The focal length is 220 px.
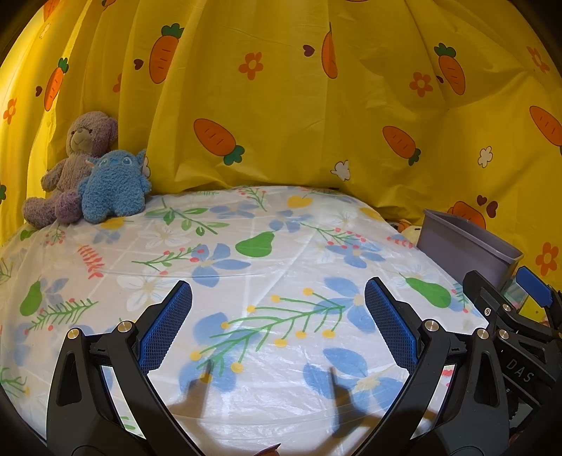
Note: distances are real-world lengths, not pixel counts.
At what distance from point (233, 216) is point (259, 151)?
21.3cm

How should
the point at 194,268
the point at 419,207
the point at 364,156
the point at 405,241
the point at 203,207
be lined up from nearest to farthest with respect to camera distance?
1. the point at 194,268
2. the point at 405,241
3. the point at 203,207
4. the point at 364,156
5. the point at 419,207

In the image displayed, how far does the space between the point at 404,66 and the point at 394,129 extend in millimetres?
217

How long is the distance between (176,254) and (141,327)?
26.0cm

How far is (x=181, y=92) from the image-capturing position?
37.4cm

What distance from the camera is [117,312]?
180 millimetres

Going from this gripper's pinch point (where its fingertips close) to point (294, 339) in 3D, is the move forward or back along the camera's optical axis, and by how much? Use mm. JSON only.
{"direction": "forward", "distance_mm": 58}

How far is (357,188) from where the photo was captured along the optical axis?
1.898ft

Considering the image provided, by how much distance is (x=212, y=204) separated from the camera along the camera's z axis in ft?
1.574

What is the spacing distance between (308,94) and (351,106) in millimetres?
153

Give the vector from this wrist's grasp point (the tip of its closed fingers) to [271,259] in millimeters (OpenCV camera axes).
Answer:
(-10, 18, 186)

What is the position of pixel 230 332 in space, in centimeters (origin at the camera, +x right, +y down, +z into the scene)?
(-4.8, 10.8, 18.9)

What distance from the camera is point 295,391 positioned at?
0.136m

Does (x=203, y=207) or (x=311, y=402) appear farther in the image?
(x=203, y=207)

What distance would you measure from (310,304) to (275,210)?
0.281m

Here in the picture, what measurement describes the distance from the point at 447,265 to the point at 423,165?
17.65 inches

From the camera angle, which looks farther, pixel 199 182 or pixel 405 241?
pixel 199 182

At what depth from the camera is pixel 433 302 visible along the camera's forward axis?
0.229 metres

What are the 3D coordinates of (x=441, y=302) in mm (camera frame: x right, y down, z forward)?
(235, 114, 225)

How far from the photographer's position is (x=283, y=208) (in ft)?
1.629

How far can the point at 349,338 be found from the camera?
189 mm

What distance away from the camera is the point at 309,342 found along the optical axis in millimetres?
186

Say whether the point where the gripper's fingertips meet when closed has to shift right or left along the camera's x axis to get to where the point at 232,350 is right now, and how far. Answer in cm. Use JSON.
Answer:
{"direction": "left", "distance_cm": 4.2}

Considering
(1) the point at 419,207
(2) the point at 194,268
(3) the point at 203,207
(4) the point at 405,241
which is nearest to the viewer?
(2) the point at 194,268

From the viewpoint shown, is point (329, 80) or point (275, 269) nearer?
point (275, 269)

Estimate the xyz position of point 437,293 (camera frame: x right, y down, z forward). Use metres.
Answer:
(0.238, 0.106, 0.243)

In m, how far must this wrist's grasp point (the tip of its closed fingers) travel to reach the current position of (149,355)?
0.088
